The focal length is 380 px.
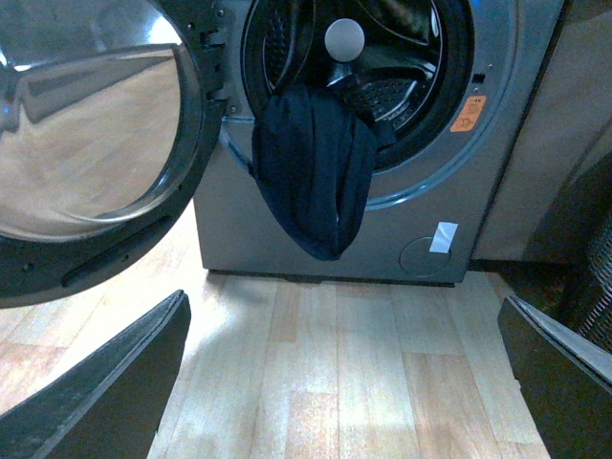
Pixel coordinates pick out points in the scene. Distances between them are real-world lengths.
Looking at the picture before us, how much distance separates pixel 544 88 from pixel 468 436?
597 millimetres

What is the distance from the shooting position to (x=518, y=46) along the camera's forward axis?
590mm

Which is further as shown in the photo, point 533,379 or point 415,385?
point 415,385

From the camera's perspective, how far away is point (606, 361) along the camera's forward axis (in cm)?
7.4

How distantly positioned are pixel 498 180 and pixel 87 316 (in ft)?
2.904

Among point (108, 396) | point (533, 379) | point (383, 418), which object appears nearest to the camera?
point (108, 396)

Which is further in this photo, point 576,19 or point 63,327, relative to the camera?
point 63,327

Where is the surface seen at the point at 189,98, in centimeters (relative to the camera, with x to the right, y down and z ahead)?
(-17.7, -20.9, 58.0)

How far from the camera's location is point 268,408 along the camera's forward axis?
659 millimetres

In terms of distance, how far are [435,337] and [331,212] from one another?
1.159 ft

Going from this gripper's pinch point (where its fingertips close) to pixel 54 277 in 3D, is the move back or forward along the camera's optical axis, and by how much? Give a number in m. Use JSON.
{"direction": "forward", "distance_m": 0.328}

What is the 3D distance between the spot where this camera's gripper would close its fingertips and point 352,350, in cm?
70.2

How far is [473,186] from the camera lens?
74.7 cm

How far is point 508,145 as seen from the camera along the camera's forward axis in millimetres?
694

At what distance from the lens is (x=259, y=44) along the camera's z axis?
24.30 inches

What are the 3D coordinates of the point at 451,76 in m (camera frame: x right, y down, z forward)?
(0.247, -0.267, 0.642)

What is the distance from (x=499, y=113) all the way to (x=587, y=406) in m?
0.692

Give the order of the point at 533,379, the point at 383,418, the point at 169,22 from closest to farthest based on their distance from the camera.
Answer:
1. the point at 533,379
2. the point at 169,22
3. the point at 383,418

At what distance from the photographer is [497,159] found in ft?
2.326

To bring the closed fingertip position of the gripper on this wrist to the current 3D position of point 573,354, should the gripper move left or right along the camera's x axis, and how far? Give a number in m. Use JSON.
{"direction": "right", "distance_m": 0.044}

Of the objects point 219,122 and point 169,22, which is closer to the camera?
point 169,22

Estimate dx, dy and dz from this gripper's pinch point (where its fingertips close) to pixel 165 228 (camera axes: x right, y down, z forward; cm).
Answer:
(-24.2, -3.0, 53.0)

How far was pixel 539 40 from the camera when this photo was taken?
1.919 ft

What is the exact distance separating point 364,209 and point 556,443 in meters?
0.712

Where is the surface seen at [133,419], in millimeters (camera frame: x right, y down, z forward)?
(-34, 37, 75)

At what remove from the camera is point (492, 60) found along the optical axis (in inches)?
23.72

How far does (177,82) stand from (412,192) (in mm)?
473
